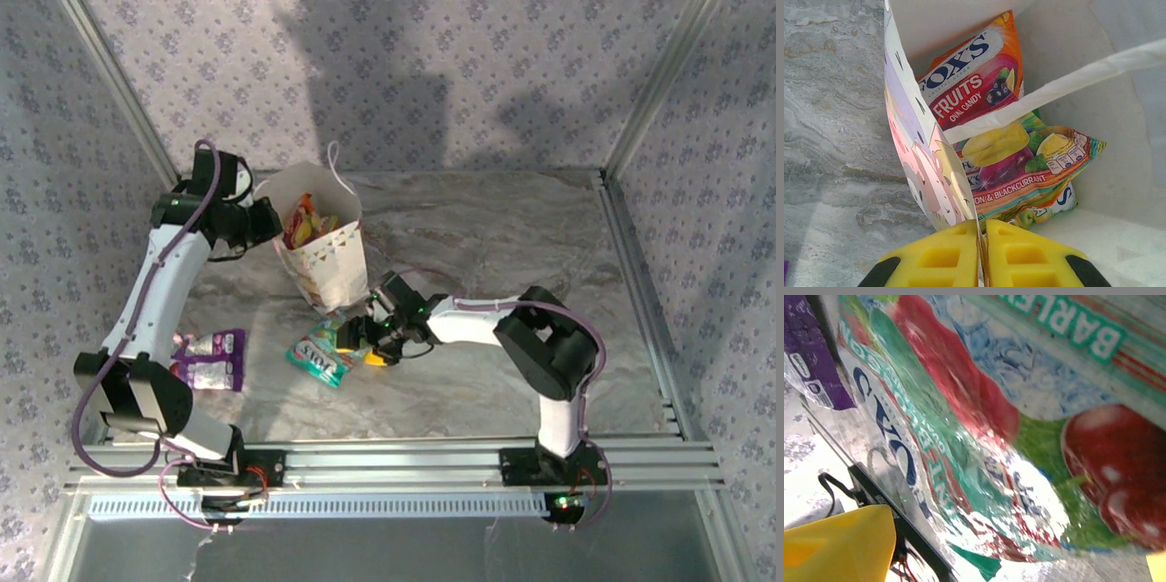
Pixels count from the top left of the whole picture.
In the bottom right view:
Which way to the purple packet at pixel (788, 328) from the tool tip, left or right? left
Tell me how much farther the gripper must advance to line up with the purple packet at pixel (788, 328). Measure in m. 0.178
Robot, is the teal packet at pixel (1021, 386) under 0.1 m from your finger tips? yes
